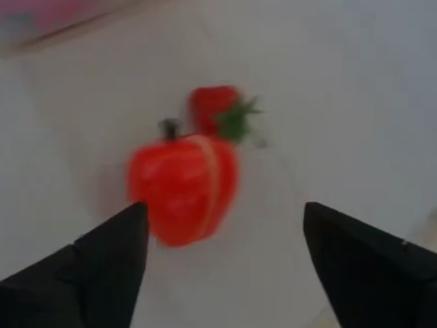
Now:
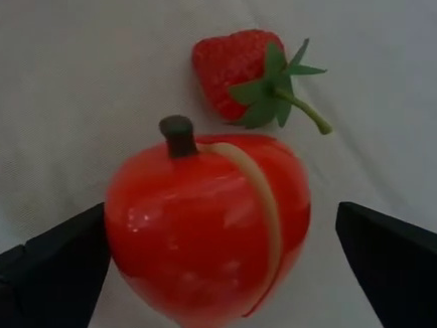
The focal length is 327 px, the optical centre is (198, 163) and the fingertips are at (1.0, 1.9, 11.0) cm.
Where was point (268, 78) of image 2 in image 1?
[232, 113]
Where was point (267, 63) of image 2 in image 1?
[232, 105]
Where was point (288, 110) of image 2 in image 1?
[243, 133]
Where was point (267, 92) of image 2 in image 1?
[231, 120]
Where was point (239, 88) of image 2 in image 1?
[215, 116]
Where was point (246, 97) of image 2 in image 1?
[219, 122]
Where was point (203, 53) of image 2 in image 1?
[198, 95]
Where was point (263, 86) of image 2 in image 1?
[229, 117]
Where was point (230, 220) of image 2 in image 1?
[193, 174]
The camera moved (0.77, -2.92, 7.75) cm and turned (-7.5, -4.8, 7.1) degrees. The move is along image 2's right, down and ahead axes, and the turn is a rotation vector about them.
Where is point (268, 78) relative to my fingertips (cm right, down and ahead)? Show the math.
Same point in image 1: (232, 113)
Lens distortion: small
With the camera's turn undone = (232, 113) rotated by (7.5, 4.8, -7.1) degrees = (252, 61)
Shift in y = 61 - 78 = -17 px
Pixels from centre = 61 - 163 = -102 px
Depth = (focal length * move down - pixels from centre * move ahead) / shift = (327 * (-2.92) - (-102) * 7.75) / (-17) = (-954.84 - (-790.5)) / (-17) = -164.34 / (-17) = 9.7 cm
Right of the camera = (x - centre x) * depth / focal length = (268 - 198) * 9.7 / 327 = 2.1 cm
Down from the camera = (y - centre y) * depth / focal length = (78 - 163) * 9.7 / 327 = -2.5 cm
From the fingertips = (right, down, depth) - fingertips = (2.1, -2.5, 9.7) - (1.0, 1.9, 11.0) = (1.1, -4.4, -1.3) cm
Is that point where the fingertips would close? no
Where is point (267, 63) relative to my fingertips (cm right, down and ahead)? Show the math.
Same point in image 1: (232, 105)
Lens distortion: small
With the camera's turn undone = (232, 105) rotated by (7.5, 4.8, -7.1) degrees = (251, 53)
Shift in x = 251 - 267 = -16 px
Pixels from centre = 251 - 198 = 53 px
Depth = (focal length * move right - pixels from centre * move ahead) / shift = (327 * 0.77 - 53 * 7.75) / (-16) = (251.79 - 410.75) / (-16) = -158.96 / (-16) = 9.9 cm
Right of the camera = (x - centre x) * depth / focal length = (267 - 198) * 9.9 / 327 = 2.1 cm
Down from the camera = (y - centre y) * depth / focal length = (63 - 163) * 9.9 / 327 = -3.0 cm
From the fingertips = (right, down, depth) - fingertips = (2.1, -3.0, 9.9) - (1.0, 1.9, 11.0) = (1.1, -4.9, -1.1) cm
Is that point where the fingertips would close? no
